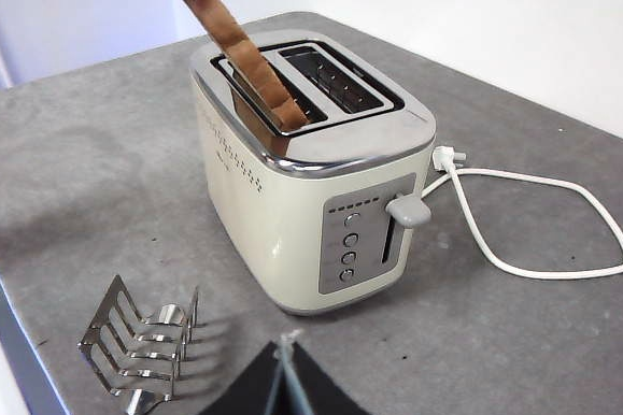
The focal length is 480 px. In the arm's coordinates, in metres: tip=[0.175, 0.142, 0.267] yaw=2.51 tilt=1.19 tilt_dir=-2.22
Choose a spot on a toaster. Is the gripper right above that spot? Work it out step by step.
Toaster: at (320, 206)
Going straight down, the gripper lands: below the image
Offset right in the image ≈ 0.026 m
Offset up in the image ≈ 0.207 m
Image right, in the arm's axes = (cos(yaw), sin(yaw)) = (cos(2.51), sin(2.51)) = (-0.807, 0.590)
Image up, in the arm's axes = (-sin(yaw), cos(yaw)) = (-0.590, -0.807)
Move = offset right × image right + offset up × image up = 0.026 × (-0.807, 0.590) + 0.207 × (-0.590, -0.807) = (-0.143, -0.152) m
Goal = tip + move = (0.175, 0.142) + (-0.143, -0.152) = (0.032, -0.010) m
Length of the move = √((-0.143)² + (-0.152)²) = 0.209 m
Lined up (within 0.02 m)? 0.209 ≥ 0.02, so no
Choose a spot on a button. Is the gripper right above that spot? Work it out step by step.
Button: at (353, 237)
Going straight down, the gripper lands: below the image
Offset right in the image ≈ 0.056 m
Offset up in the image ≈ 0.217 m
Image right, in the arm's axes = (cos(yaw), sin(yaw)) = (cos(2.51), sin(2.51)) = (-0.807, 0.590)
Image up, in the arm's axes = (-sin(yaw), cos(yaw)) = (-0.590, -0.807)
Move = offset right × image right + offset up × image up = 0.056 × (-0.807, 0.590) + 0.217 × (-0.590, -0.807) = (-0.173, -0.142) m
Goal = tip + move = (0.175, 0.142) + (-0.173, -0.142) = (0.002, 0.000) m
Length of the move = √((-0.173)² + (-0.142)²) = 0.224 m
Lined up (within 0.02 m)? 0.224 ≥ 0.02, so no
